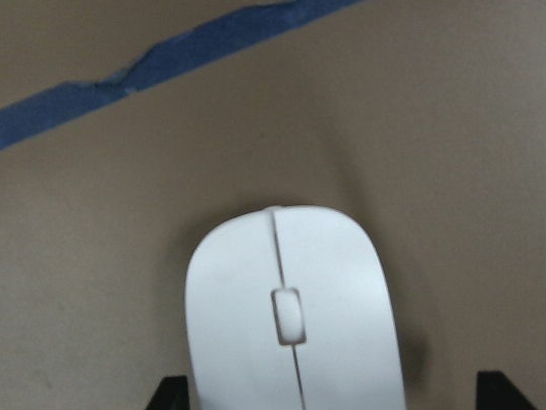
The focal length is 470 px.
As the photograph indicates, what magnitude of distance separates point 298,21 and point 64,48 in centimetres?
6.5

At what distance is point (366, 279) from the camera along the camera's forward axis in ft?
0.41

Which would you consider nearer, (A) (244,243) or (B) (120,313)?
(A) (244,243)

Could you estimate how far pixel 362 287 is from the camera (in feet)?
0.41

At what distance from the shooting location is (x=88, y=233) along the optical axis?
144 millimetres

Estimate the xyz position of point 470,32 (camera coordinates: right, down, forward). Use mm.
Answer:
(56, -49, 132)

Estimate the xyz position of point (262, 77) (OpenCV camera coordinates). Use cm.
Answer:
(-0.3, -3.6, 13.5)

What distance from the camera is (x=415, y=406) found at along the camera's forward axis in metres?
0.16

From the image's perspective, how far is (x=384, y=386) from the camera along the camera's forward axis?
0.421ft

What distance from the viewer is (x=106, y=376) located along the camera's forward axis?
0.510 feet

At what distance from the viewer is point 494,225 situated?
14.4 centimetres

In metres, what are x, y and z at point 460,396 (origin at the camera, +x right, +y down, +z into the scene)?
(0.064, 0.065, 0.158)

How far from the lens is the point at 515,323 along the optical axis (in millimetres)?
151

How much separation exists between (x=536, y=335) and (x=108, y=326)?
139 mm

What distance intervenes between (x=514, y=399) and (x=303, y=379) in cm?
5.6

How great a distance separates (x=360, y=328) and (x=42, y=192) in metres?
0.10

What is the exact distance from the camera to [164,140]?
138 mm

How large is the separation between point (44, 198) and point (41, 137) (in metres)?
0.02

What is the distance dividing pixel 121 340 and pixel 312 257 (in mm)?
71

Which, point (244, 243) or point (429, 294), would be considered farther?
point (429, 294)
